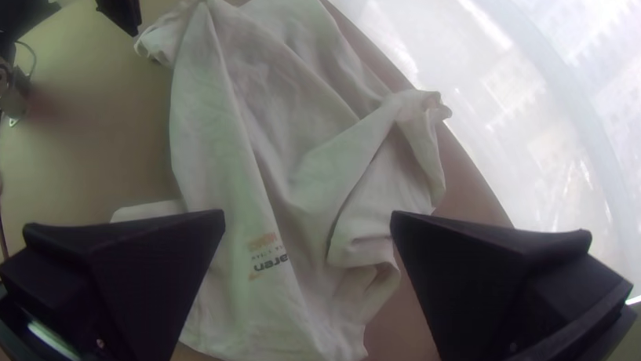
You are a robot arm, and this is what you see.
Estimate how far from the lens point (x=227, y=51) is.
35.4 centimeters from the camera.
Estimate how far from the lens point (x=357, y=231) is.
28.4 centimeters from the camera.
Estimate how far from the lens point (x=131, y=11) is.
24.3 centimeters from the camera.
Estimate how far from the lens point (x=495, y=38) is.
44.6 centimeters from the camera.
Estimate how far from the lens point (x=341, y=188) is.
30.2 centimeters from the camera.
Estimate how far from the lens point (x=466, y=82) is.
57.4 centimeters from the camera.
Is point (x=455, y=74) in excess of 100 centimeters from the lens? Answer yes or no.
no
